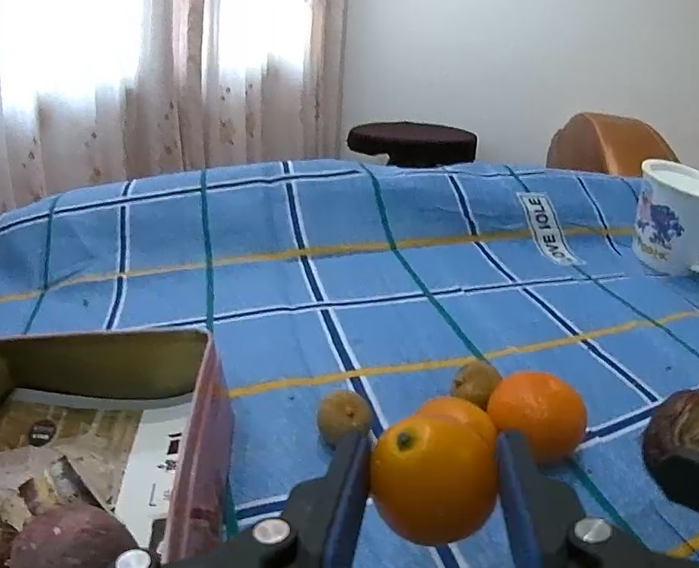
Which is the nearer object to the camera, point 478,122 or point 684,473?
point 684,473

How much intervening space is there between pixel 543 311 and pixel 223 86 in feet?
5.166

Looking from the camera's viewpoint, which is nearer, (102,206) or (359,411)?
(359,411)

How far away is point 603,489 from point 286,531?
16.4 centimetres

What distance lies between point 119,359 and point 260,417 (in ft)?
0.260

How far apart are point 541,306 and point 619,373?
0.282 feet

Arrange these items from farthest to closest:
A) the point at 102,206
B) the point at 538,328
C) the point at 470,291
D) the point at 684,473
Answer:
the point at 102,206 > the point at 470,291 > the point at 538,328 > the point at 684,473

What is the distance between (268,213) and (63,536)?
0.317m

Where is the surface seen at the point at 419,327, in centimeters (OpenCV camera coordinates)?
(4.4, 2.7, 29.3)

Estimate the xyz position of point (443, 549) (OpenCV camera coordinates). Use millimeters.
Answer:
(33, 100, 154)

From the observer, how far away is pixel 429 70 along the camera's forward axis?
230.3 centimetres

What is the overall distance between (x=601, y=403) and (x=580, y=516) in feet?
0.577

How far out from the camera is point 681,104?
1908 mm

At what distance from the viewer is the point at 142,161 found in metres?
1.286

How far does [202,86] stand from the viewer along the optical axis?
141.1cm

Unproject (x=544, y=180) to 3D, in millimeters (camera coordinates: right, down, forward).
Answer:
(197, -111, 447)

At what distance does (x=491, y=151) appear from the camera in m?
2.374

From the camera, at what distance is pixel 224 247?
0.380 m

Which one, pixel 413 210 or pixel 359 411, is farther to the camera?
pixel 413 210

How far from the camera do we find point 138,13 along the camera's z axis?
1094 mm

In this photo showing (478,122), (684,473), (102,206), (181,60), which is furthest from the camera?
(478,122)

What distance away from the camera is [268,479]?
0.188 meters

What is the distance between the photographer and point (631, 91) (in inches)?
78.36
